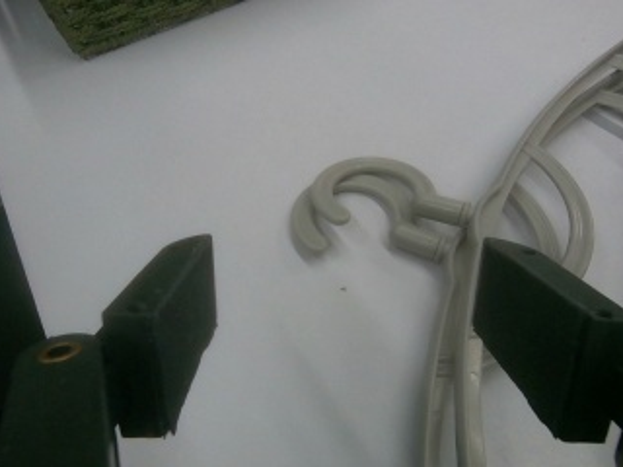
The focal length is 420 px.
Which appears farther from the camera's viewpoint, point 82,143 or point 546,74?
point 546,74

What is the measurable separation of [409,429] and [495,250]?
0.110 m

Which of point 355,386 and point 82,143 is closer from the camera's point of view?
point 355,386

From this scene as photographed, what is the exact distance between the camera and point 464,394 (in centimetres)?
16.1

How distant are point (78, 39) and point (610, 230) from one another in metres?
0.366

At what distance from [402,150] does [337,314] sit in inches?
4.53

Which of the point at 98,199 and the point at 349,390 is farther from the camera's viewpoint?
the point at 98,199

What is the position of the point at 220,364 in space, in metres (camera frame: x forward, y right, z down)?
(0.187, -0.040, 0.058)

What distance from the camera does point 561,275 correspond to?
3.18 inches

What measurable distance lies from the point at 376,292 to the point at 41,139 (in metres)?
0.233

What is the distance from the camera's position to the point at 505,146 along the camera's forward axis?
0.853 feet

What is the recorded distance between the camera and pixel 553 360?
0.245 feet

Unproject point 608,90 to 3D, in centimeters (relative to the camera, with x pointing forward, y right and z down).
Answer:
(27.4, 19.2, -9.3)

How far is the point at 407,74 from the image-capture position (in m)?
0.303

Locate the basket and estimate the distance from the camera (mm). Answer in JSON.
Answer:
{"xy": [119, 20], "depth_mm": 314}

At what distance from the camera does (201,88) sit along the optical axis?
296mm

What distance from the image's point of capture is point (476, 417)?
0.157 meters

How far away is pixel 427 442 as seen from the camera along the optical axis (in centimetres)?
16.1
